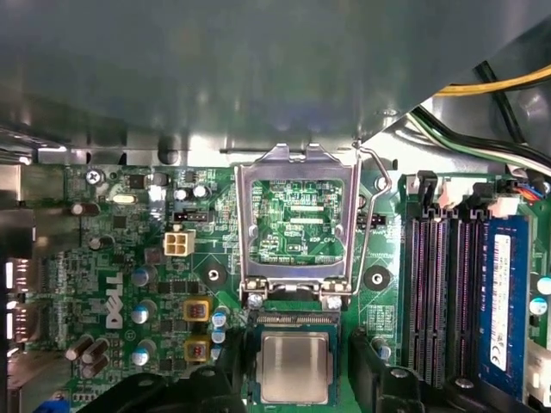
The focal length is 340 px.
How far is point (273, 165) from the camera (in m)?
0.13
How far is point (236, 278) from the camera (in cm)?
15.7
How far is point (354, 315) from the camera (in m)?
0.16
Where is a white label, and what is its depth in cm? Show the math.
Location: (502, 249)
Opposite edges: (498, 366), (503, 235)
Apparent size = sqrt((503 - 498)^2 + (366 - 235)^2) = 131 px
Physical size ≈ 5.3 cm
Depth = focal length * physical size / apparent size = 340 * 5.3 / 131 = 13.8 cm
